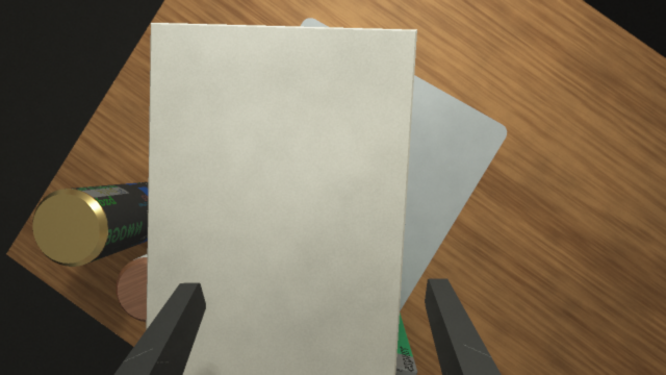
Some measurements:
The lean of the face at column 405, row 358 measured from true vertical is 0 deg.
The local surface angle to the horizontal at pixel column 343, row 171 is 0 deg.
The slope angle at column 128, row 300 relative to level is 0 deg.
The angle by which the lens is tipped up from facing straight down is 5 deg.
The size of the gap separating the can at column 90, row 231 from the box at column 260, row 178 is 11 cm.
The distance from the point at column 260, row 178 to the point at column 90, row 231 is 23 cm.
